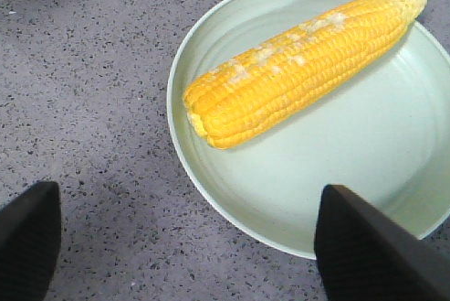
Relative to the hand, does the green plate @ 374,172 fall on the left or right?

right

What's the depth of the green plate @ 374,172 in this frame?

28.8cm

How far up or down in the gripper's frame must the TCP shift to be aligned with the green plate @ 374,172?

7.4cm down

